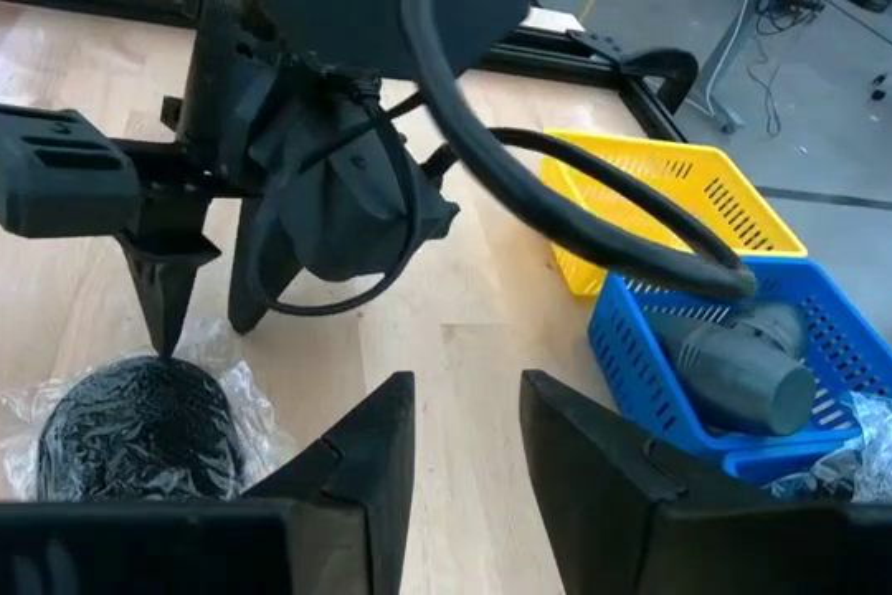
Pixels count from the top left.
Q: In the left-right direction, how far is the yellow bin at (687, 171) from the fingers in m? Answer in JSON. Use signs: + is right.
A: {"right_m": 0.195}
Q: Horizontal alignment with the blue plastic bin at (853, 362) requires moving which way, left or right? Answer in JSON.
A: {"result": "right"}
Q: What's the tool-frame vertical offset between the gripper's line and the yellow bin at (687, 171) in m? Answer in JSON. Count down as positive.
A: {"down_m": -0.007}
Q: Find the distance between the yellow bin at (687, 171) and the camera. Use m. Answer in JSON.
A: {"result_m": 0.399}
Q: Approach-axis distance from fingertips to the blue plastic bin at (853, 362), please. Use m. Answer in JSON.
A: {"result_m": 0.170}
